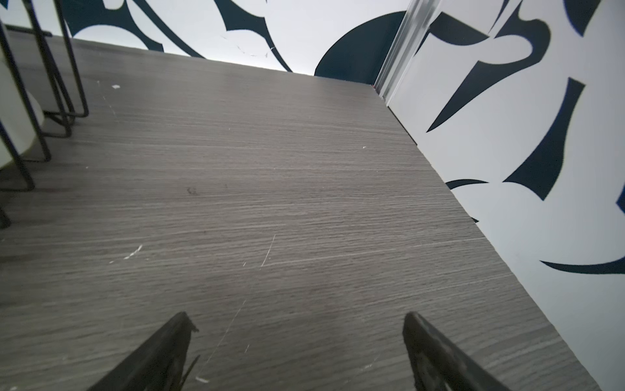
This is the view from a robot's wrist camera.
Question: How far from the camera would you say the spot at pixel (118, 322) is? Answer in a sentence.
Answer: Seen from the camera, the spot at pixel (118, 322) lies at a depth of 12.6 centimeters.

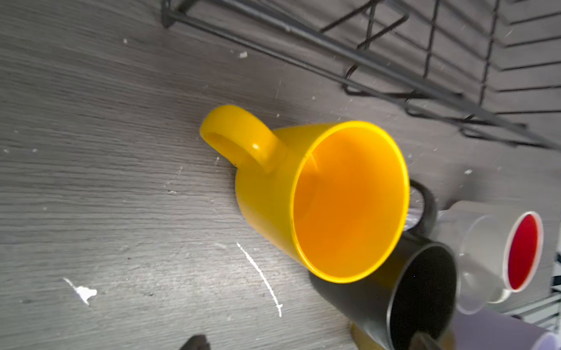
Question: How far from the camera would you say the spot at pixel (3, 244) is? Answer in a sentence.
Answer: Seen from the camera, the spot at pixel (3, 244) lies at a depth of 16.5 centimeters.

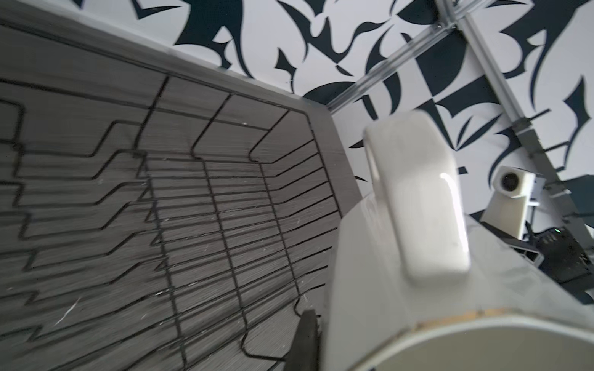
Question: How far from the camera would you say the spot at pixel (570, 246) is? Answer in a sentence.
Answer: Seen from the camera, the spot at pixel (570, 246) lies at a depth of 27.5 centimeters.

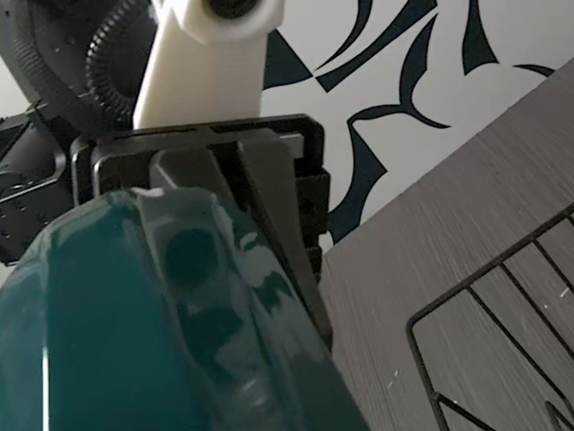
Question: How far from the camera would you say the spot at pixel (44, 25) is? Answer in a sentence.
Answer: Seen from the camera, the spot at pixel (44, 25) lies at a depth of 24.8 centimeters.

